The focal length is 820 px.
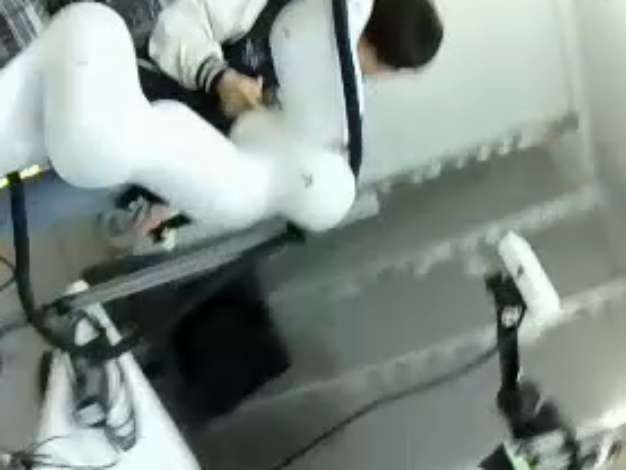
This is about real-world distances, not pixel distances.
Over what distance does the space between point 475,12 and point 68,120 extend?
3168mm

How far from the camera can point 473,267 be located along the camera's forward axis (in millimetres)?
3696

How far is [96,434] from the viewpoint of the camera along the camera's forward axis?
1206 millimetres

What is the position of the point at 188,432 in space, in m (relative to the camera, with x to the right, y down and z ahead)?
(-0.485, 0.788, 3.176)

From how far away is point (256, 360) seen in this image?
3.095 m

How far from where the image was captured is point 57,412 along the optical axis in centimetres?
109.8

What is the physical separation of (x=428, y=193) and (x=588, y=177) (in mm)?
825

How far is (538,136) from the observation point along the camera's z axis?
4.111 meters

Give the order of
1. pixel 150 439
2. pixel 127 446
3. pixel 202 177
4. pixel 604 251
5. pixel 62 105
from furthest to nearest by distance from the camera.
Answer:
1. pixel 604 251
2. pixel 150 439
3. pixel 127 446
4. pixel 202 177
5. pixel 62 105

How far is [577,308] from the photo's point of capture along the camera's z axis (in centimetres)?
334.4

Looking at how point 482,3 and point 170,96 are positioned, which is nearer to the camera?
point 170,96

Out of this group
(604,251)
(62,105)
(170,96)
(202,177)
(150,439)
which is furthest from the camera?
(604,251)

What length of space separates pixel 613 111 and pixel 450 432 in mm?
1677

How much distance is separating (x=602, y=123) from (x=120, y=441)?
10.480 feet

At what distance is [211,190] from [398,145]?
3.255m

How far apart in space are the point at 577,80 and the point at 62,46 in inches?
138.77

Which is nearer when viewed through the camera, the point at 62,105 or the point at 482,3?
the point at 62,105

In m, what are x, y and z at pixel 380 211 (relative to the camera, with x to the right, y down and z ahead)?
(0.349, -0.121, 4.183)

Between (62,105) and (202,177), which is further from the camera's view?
(202,177)

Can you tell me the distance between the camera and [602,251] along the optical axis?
11.674ft

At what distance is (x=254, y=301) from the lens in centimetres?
323.8

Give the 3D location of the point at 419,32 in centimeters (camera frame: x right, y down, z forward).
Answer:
(24.1, -44.5, 177.4)

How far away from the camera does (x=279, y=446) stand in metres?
3.289
